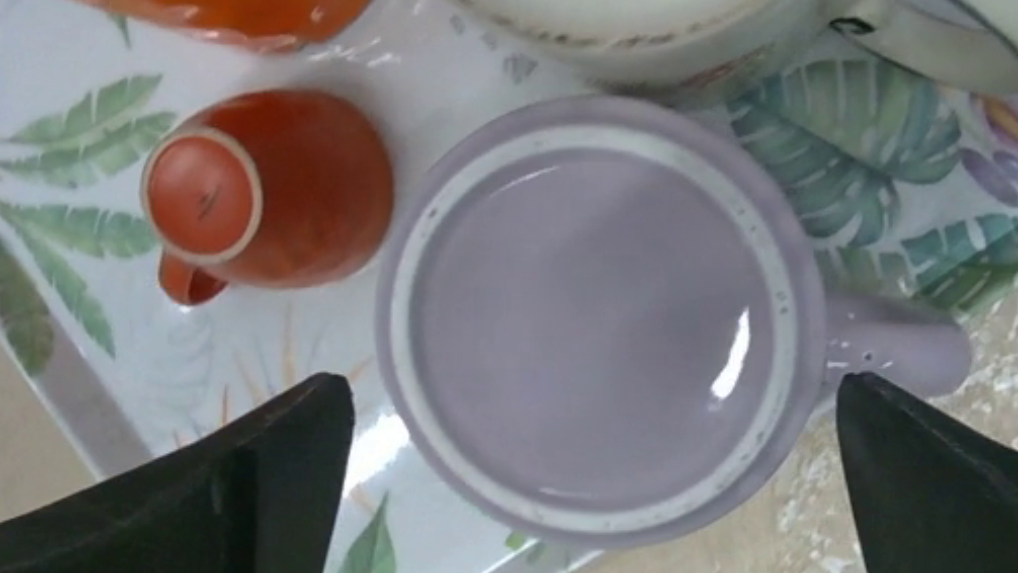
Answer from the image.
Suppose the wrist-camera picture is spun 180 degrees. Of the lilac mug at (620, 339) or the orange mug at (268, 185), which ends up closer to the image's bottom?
the orange mug
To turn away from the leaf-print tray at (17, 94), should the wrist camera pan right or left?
right
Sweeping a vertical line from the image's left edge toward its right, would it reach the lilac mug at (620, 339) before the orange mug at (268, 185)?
no
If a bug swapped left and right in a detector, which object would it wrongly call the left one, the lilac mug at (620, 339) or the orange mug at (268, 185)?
the lilac mug
